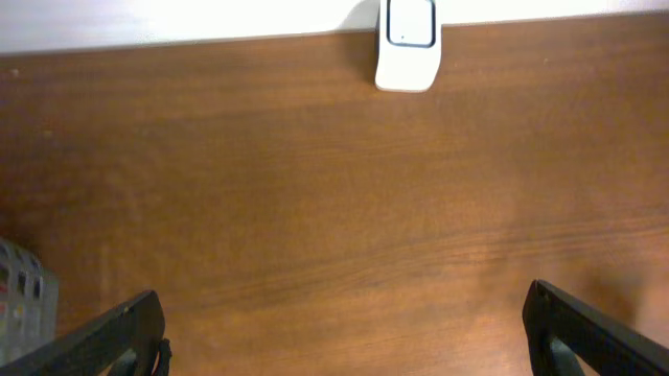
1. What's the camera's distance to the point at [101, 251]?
39.5 cm
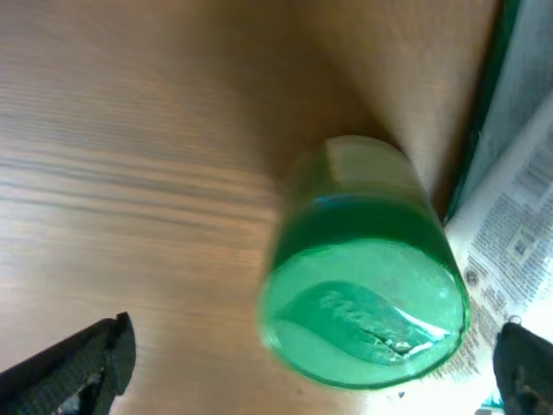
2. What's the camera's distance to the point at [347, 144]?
17.1 cm
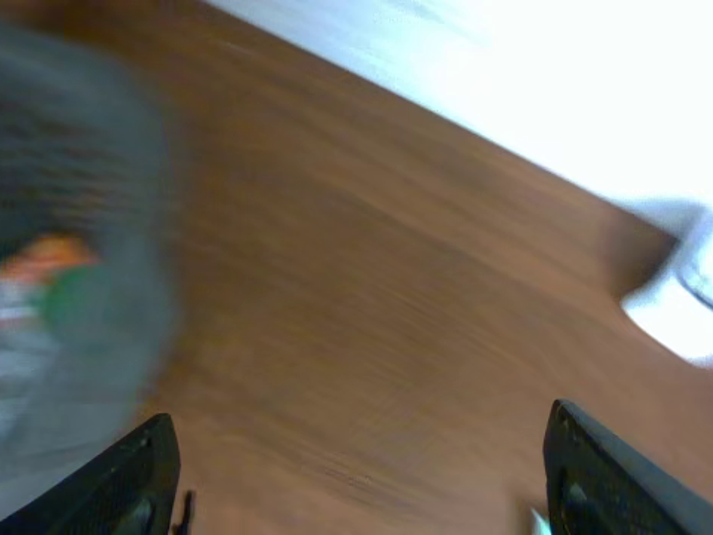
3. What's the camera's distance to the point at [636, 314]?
51.5 cm
